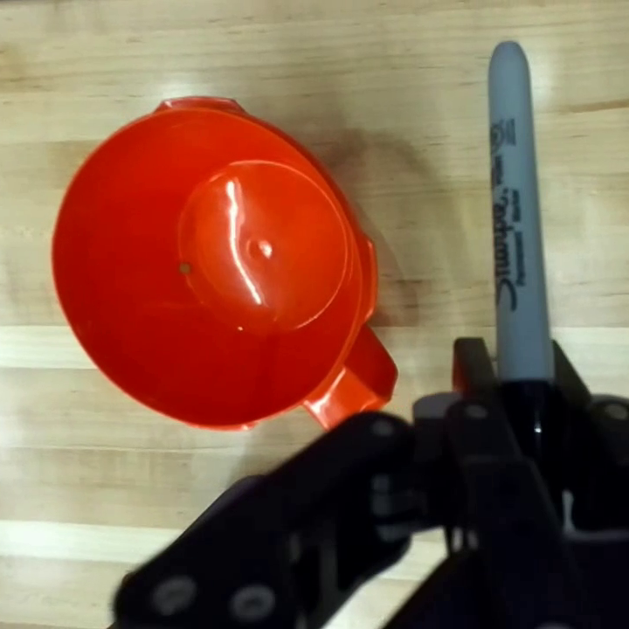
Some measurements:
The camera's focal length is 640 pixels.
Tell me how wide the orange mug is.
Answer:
13.9cm
